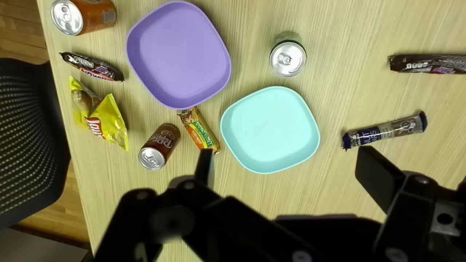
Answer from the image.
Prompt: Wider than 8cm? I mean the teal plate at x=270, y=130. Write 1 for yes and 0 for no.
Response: 1

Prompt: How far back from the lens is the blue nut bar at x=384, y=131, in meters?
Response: That's 0.523m.

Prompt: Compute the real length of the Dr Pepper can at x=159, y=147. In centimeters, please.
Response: Around 11.2cm, longest side.

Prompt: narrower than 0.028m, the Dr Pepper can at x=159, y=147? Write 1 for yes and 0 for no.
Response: 0

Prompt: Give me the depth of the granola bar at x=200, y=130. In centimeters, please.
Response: It's about 56.9cm away.

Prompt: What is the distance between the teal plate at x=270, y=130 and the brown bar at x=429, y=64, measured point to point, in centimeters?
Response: Roughly 30.4cm.

